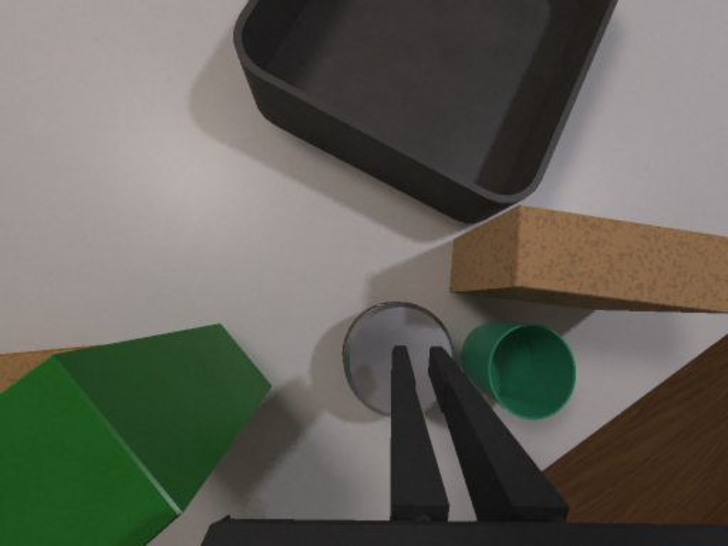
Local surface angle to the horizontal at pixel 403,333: 0°
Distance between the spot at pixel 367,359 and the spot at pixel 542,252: 5.2 inches
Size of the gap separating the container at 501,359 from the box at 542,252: 0.8 inches
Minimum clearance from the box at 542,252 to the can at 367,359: 1.2 inches
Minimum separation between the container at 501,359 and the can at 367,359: 0.7 inches
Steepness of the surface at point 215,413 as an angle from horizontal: 90°
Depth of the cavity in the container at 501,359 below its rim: 1.8 inches
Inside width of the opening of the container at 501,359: 2.5 inches
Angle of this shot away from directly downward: 8°
